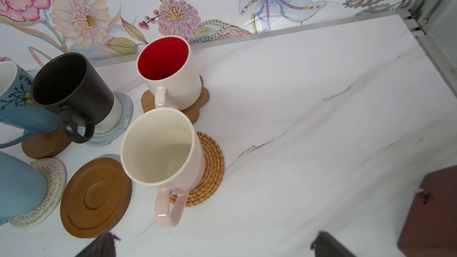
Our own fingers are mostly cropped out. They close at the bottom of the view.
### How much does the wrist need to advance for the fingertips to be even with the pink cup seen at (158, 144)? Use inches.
6.6 in

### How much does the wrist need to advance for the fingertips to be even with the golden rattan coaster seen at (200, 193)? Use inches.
6.0 in

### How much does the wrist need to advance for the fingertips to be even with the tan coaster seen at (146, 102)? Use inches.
11.4 in

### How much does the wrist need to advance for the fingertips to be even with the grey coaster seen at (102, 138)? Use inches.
9.7 in

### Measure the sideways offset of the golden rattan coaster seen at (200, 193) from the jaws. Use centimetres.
2.0 cm left

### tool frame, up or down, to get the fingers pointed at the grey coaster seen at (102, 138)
down

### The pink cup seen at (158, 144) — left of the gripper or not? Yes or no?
yes

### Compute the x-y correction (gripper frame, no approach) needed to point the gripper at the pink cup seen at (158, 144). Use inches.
2.9 in left / 1.8 in down

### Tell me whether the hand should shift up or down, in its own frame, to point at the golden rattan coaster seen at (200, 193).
down

